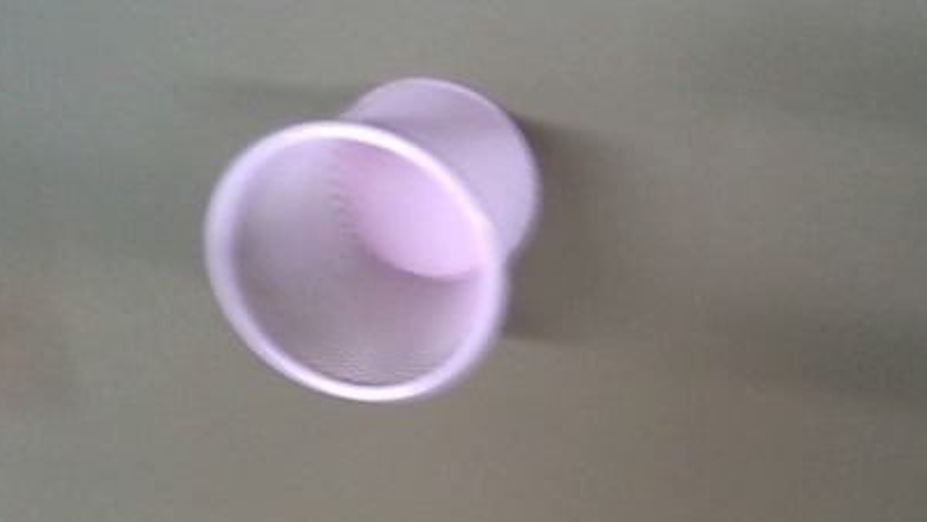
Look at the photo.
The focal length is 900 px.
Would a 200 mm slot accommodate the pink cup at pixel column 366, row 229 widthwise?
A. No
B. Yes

B

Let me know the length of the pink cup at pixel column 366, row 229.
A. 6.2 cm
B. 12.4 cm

B

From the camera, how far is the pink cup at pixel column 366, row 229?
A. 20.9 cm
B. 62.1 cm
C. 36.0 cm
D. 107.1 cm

C

